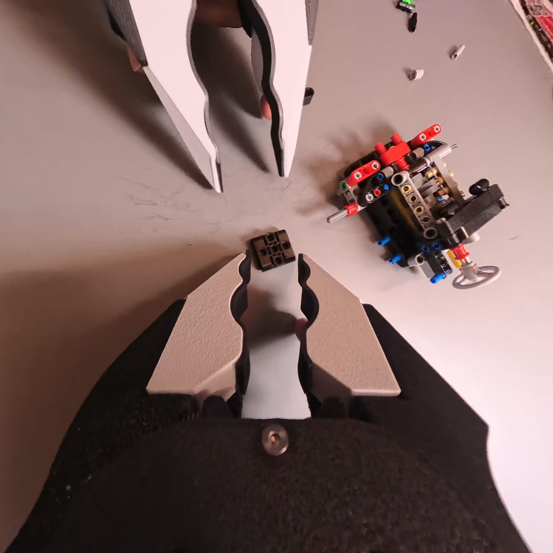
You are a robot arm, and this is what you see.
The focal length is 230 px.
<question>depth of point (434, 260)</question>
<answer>161 millimeters</answer>
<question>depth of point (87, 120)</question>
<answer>145 millimeters</answer>
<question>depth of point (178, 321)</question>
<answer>84 millimeters</answer>
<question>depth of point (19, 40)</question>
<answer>142 millimeters</answer>
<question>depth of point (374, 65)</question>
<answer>199 millimeters</answer>
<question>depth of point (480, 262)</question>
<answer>197 millimeters</answer>
